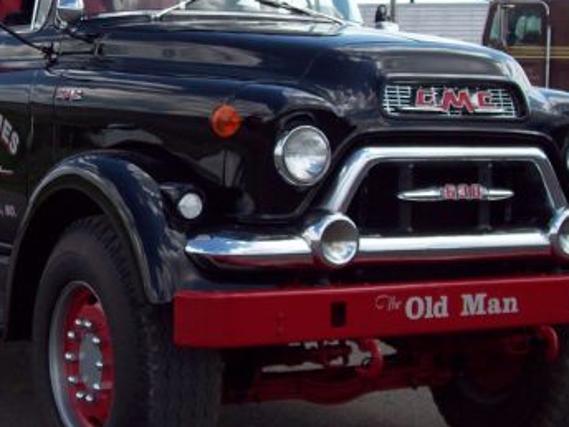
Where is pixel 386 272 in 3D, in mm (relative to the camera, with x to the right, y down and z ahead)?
(358, 207, 5080)

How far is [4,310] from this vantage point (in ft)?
19.3

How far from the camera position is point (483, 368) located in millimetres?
6160

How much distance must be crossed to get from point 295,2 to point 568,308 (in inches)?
83.4

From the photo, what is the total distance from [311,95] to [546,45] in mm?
12203

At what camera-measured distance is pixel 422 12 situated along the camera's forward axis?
2665 cm

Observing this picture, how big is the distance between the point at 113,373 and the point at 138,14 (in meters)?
1.73

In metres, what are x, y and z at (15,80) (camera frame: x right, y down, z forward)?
(-1.21, -0.60, 6.28)

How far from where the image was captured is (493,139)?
524cm

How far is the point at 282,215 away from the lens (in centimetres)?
489

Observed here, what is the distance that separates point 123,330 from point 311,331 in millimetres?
719

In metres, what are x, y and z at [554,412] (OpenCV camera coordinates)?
(1.07, 0.79, 5.80)

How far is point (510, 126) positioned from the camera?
17.3 ft

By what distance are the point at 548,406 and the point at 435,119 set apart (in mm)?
1417

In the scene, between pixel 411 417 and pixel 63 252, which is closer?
pixel 63 252

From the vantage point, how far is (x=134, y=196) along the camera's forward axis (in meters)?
4.93

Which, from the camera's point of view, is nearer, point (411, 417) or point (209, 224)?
point (209, 224)

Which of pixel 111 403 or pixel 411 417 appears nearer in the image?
pixel 111 403

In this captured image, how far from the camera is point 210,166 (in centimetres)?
503

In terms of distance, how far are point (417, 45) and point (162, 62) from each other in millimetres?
1006

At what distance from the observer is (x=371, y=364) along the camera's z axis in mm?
5290
